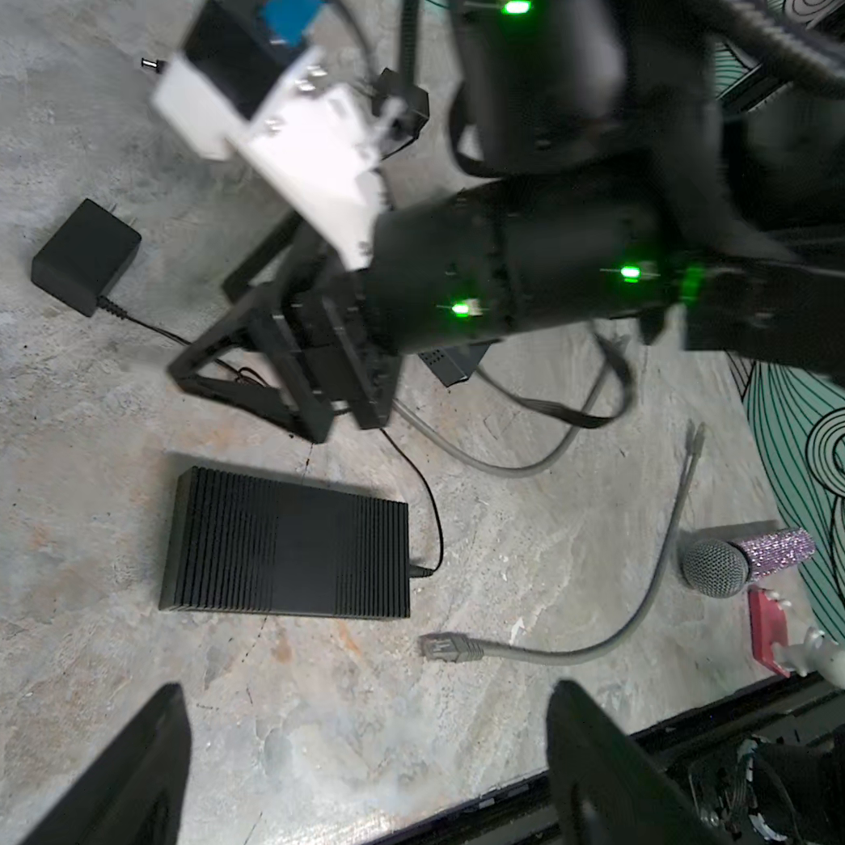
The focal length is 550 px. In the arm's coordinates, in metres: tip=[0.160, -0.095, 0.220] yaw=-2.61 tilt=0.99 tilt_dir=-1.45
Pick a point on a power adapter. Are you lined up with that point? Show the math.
Power adapter: at (85, 255)
Going straight down, the gripper lands at: (130, 669)
Error right in the image ≈ -0.057 m
Error up in the image ≈ 0.191 m
Image right, in the arm's axes = (cos(yaw), sin(yaw)) = (cos(-2.61), sin(-2.61)) = (-0.862, -0.507)
Image up, in the arm's axes = (-sin(yaw), cos(yaw)) = (0.507, -0.862)
Move = error right * image right + error up * image up = -0.057 * (-0.862, -0.507) + 0.191 * (0.507, -0.862) = (0.146, -0.136) m
Goal = tip + move = (0.160, -0.095) + (0.146, -0.136) = (0.306, -0.231) m
Distance to move = sqrt(0.146^2 + (-0.136)^2) = 0.200 m
Lined up (within 0.02 m)? 0.200 >= 0.02, so no
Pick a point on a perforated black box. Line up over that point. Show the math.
Perforated black box: at (274, 548)
Going straight down, the gripper lands at: (130, 669)
Error right in the image ≈ 0.061 m
Error up in the image ≈ 0.055 m
Image right, in the arm's axes = (cos(yaw), sin(yaw)) = (cos(-2.61), sin(-2.61)) = (-0.862, -0.507)
Image up, in the arm's axes = (-sin(yaw), cos(yaw)) = (0.507, -0.862)
Move = error right * image right + error up * image up = 0.061 * (-0.862, -0.507) + 0.055 * (0.507, -0.862) = (-0.025, -0.078) m
Goal = tip + move = (0.160, -0.095) + (-0.025, -0.078) = (0.135, -0.173) m
Distance to move = sqrt((-0.025)^2 + (-0.078)^2) = 0.082 m
Lined up to begin with (within 0.02 m)? 0.082 >= 0.02, so no
